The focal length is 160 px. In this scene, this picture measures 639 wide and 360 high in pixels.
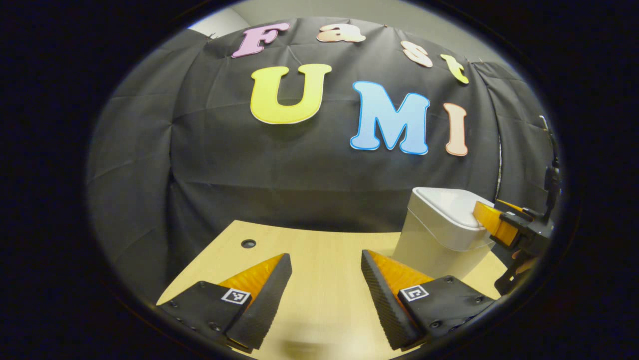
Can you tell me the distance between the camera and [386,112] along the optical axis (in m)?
0.55

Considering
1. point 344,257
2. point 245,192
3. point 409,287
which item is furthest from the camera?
point 245,192

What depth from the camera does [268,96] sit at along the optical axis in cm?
54.0

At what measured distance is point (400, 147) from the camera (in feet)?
1.91

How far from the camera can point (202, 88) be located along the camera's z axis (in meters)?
0.51

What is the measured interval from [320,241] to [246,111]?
0.66 m

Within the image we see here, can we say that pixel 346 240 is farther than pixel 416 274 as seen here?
Yes

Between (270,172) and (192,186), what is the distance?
0.44 m

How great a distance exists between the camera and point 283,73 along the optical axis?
0.52 meters

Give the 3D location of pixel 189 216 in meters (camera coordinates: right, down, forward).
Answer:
(-0.705, 0.197, 0.645)

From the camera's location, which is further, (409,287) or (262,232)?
(262,232)

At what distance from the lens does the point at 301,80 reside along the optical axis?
0.54 m

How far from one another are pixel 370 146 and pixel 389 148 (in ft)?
0.27

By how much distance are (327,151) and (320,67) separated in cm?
43.5

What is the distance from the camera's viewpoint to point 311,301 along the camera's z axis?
278 millimetres

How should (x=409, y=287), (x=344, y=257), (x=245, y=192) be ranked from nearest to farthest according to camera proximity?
(x=409, y=287) → (x=344, y=257) → (x=245, y=192)

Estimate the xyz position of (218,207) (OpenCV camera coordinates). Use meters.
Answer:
(-0.475, 0.123, 0.642)

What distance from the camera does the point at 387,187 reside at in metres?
0.62

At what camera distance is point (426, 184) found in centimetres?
60.3

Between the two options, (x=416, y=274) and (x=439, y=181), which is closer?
(x=416, y=274)

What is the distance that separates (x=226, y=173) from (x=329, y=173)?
0.44m

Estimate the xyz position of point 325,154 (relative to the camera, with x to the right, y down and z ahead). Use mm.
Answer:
(24, -130, 598)

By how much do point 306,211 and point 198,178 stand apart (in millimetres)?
548
